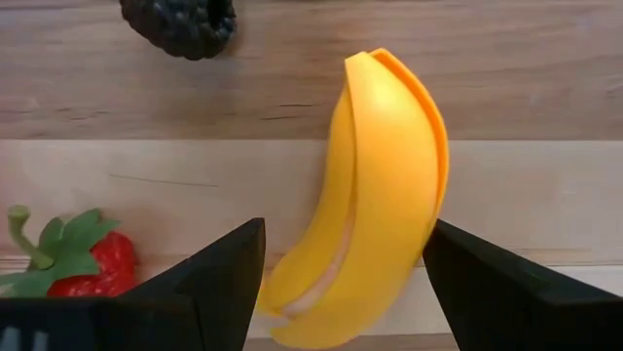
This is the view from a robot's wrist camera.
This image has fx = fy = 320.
Input: Is it false that the red strawberry near (84, 263) sits left of the photo's centre?
Output: no
Input: If a vertical line swept across the image from right to left, which would it hit last: the yellow banana near (365, 195) or the red strawberry near (84, 263)?
Output: the red strawberry
